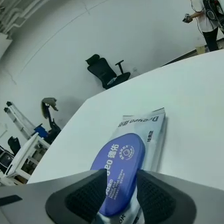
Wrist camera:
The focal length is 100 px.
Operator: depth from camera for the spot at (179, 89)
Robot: 23.9 cm
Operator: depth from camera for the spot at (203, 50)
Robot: 174.9 cm
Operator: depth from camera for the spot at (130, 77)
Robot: 243.4 cm
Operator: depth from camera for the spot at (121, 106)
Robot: 34.4 cm
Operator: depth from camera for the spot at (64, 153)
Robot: 31.2 cm
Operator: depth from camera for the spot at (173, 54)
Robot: 220.8 cm
